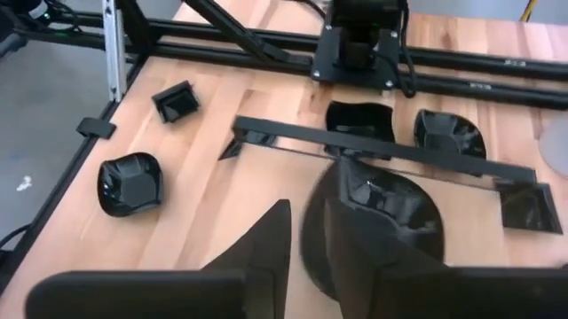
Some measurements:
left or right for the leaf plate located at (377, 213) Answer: right
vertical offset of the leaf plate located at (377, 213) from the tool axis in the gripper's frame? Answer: down by 35 mm
